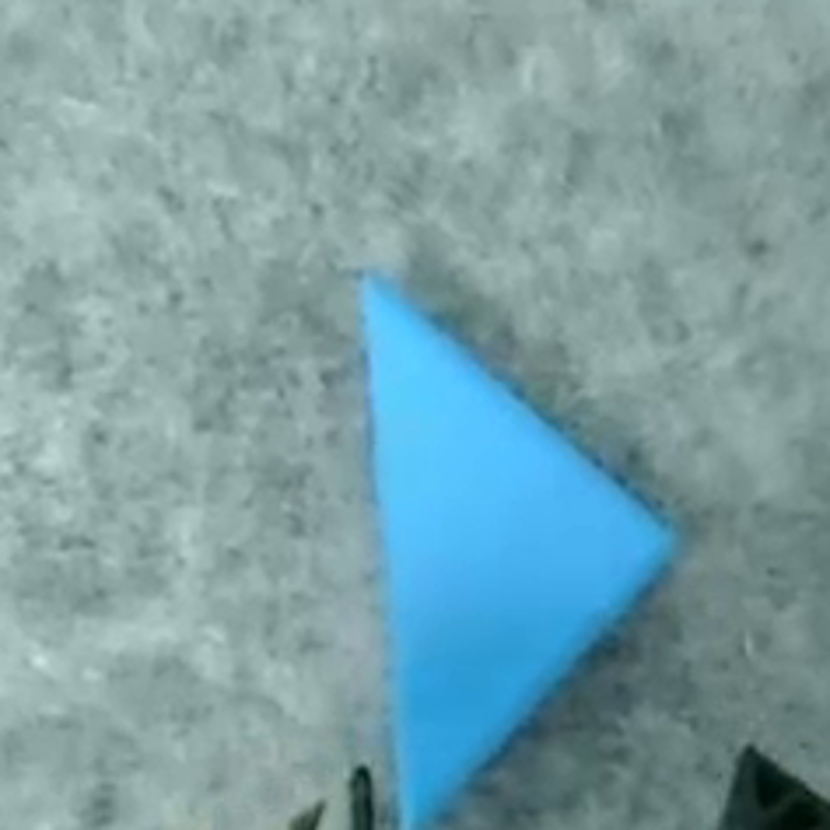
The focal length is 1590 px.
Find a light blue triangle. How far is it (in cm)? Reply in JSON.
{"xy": [488, 548], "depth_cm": 12.6}
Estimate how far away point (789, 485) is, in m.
0.134
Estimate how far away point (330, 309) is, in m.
0.133
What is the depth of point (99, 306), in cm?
13.3
